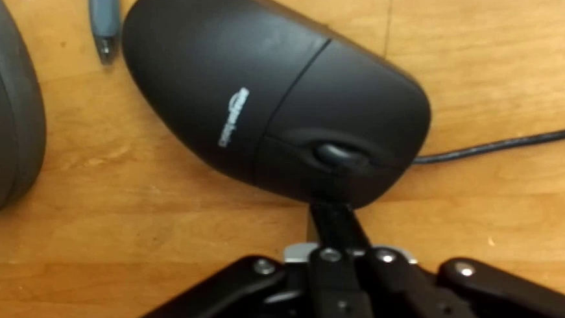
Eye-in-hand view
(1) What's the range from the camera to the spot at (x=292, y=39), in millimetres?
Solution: 137 millimetres.
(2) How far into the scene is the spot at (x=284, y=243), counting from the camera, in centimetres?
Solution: 21.0 centimetres, roughly.
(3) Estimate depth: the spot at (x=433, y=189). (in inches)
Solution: I'd say 7.1 inches.
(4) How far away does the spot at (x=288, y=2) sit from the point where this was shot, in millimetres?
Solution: The depth is 156 millimetres.
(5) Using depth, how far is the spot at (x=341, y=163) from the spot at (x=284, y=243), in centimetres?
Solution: About 7.5 centimetres.
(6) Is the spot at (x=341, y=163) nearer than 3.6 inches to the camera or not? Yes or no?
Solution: No.
